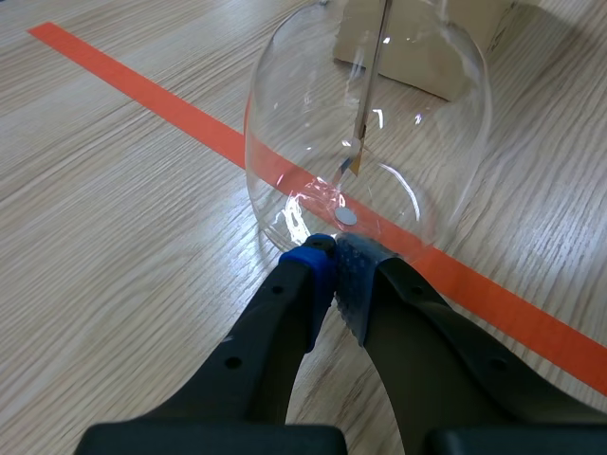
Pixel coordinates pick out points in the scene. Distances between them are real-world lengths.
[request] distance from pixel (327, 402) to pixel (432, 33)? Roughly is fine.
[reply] roughly 21cm
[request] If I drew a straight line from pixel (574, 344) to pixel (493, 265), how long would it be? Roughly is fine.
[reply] That's roughly 4cm.
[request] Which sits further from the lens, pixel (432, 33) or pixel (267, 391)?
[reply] Pixel (432, 33) is further.
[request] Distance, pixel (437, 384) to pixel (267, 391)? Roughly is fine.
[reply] ~4cm
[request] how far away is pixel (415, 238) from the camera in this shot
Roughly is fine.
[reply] Looks like 18cm.
